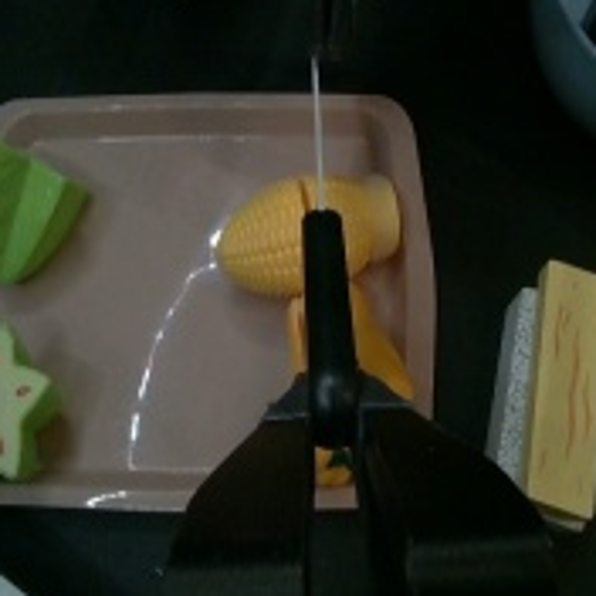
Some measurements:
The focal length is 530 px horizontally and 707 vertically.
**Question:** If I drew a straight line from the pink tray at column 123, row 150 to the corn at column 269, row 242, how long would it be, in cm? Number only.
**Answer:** 9.9

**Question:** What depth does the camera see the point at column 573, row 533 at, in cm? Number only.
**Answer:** 22.0

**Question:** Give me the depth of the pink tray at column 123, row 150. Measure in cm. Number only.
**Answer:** 26.7

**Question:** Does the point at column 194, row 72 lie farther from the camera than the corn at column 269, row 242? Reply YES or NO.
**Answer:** YES

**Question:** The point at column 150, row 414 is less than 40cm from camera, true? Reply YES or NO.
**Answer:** YES

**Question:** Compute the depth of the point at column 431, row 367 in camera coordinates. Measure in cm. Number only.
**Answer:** 22.8

